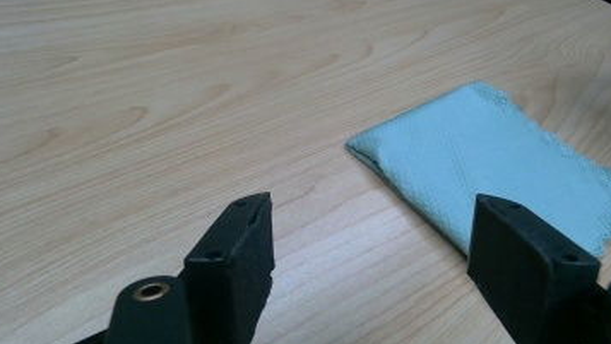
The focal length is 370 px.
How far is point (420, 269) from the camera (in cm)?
16.6
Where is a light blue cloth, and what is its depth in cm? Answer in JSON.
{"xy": [462, 148], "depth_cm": 21.3}
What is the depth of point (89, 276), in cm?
14.2
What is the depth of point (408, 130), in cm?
21.0
